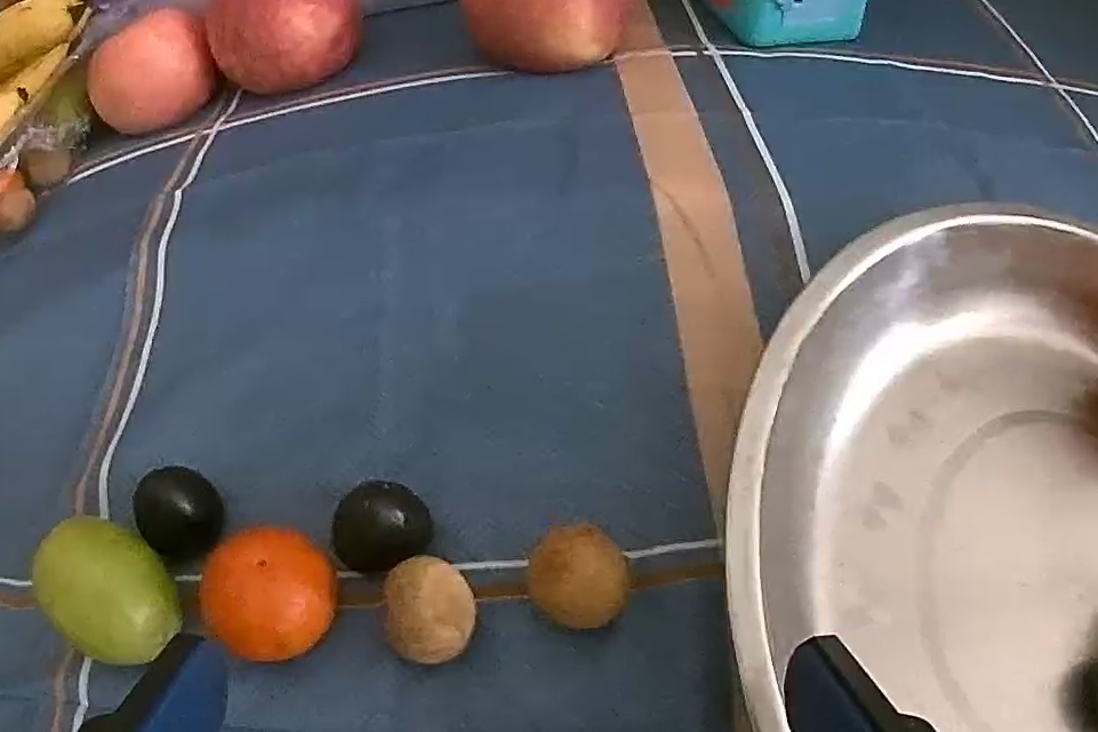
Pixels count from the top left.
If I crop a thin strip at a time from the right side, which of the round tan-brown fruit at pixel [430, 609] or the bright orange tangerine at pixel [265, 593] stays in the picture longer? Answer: The bright orange tangerine
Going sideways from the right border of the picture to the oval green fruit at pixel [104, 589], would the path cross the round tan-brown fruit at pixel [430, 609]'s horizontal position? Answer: Yes
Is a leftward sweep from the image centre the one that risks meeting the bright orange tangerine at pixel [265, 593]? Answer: Yes
